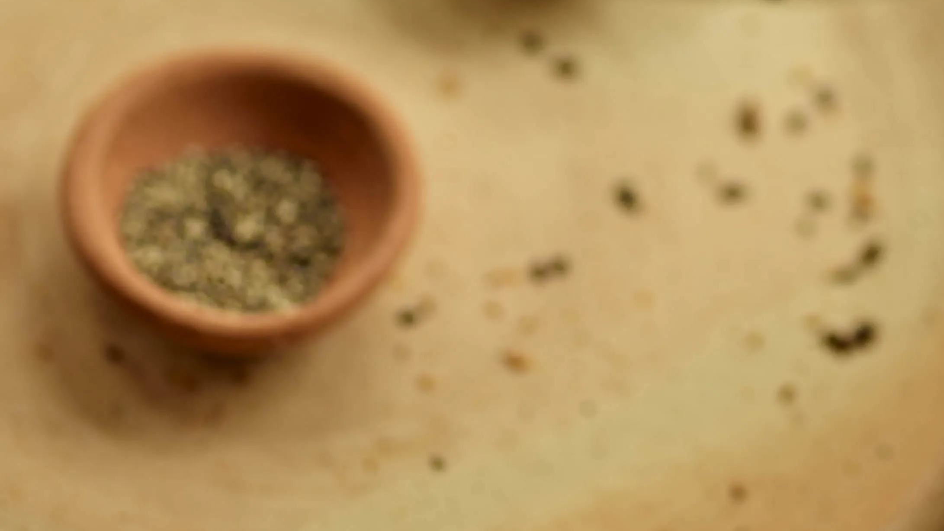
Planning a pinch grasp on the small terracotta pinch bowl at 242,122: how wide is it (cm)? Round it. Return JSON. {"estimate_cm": 6}
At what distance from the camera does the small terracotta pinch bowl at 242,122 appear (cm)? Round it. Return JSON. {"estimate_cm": 64}
